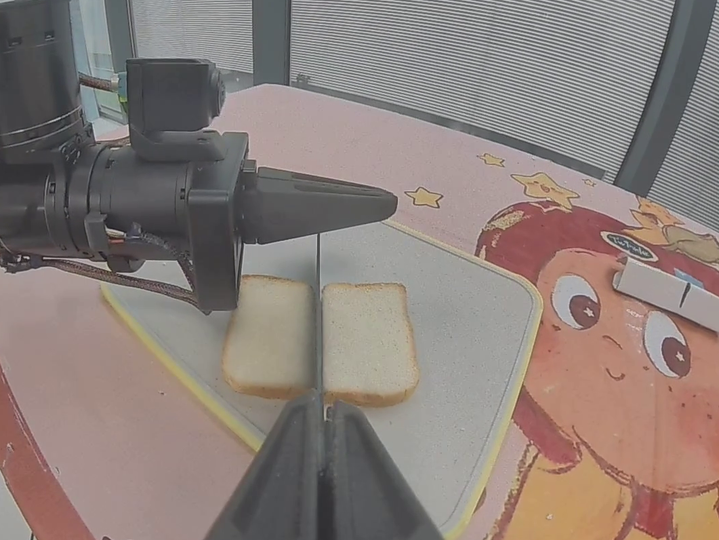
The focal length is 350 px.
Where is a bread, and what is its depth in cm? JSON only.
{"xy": [371, 360], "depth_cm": 17.3}
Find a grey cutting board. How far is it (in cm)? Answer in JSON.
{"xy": [474, 317], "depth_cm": 21.1}
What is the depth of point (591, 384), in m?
0.169
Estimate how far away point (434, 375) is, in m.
0.177
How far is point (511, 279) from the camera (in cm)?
24.1
